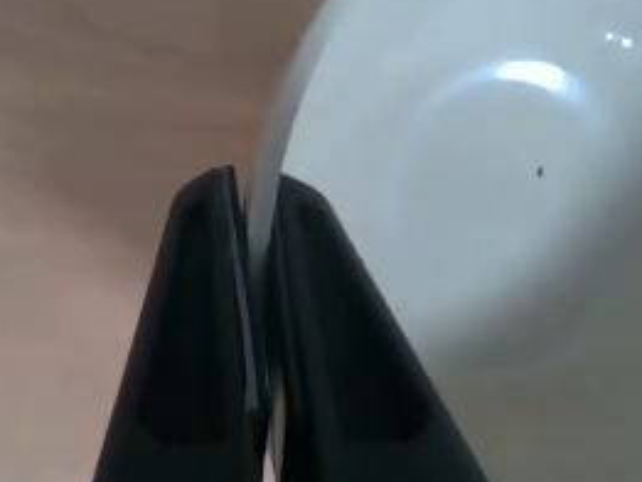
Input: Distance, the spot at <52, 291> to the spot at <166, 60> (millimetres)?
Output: 60 mm
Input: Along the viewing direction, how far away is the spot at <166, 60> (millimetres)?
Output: 184 mm
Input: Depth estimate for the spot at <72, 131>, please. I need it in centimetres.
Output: 17.6 cm
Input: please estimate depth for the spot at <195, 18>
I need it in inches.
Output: 7.4 in
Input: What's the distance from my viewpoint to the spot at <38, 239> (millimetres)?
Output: 174 mm
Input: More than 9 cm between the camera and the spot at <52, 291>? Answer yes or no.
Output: yes
